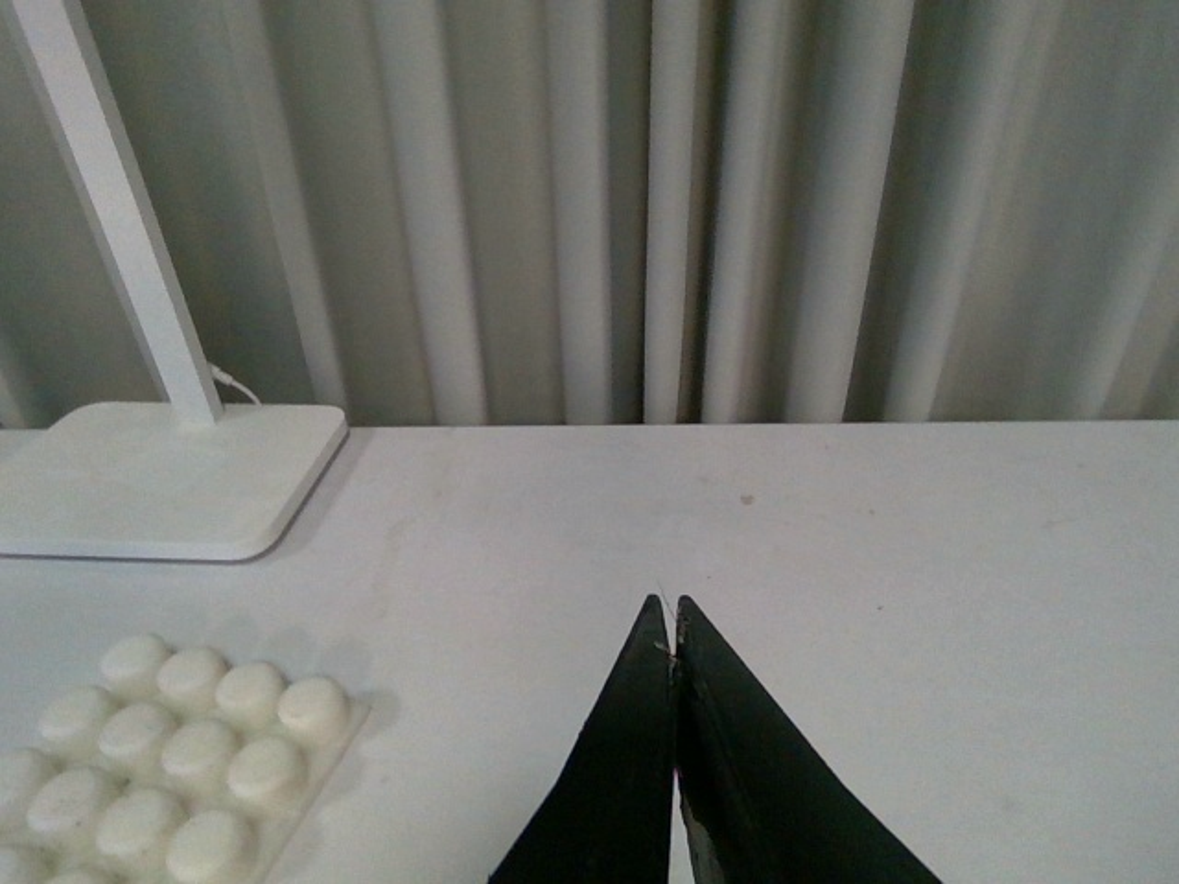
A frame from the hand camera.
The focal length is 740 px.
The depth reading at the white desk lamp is 484 mm.
